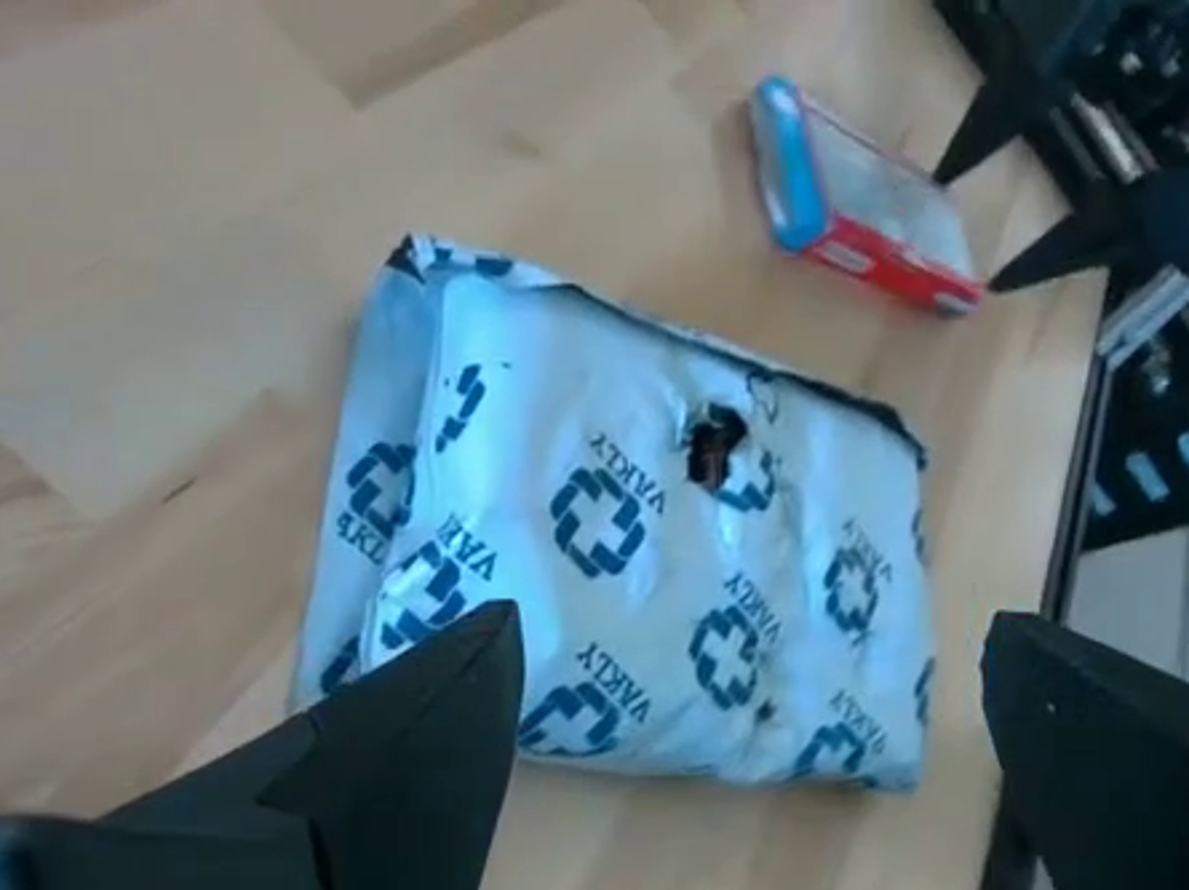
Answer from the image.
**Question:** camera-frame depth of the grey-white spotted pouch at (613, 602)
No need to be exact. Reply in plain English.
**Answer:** Its depth is about 205 mm.

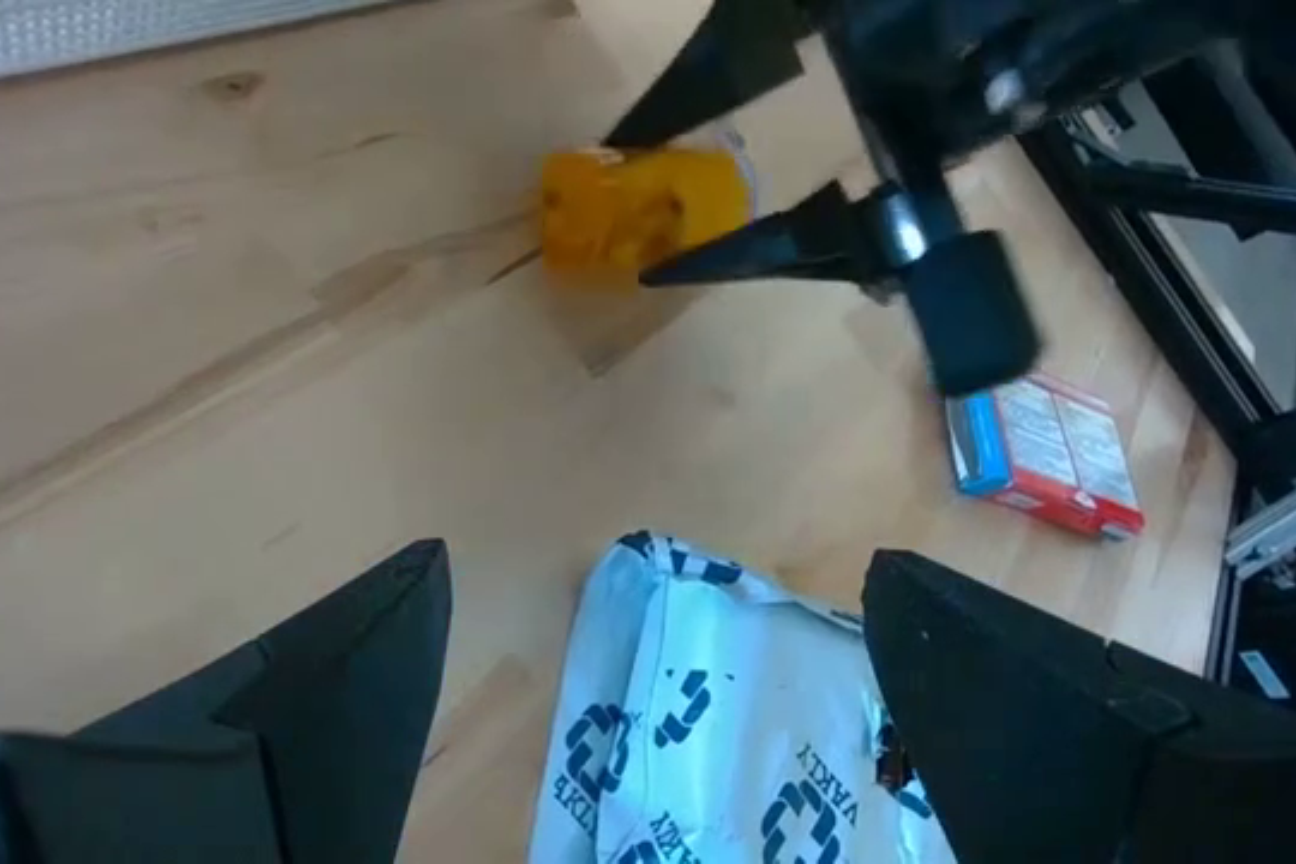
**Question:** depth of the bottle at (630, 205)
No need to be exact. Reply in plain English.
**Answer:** Its depth is about 243 mm.

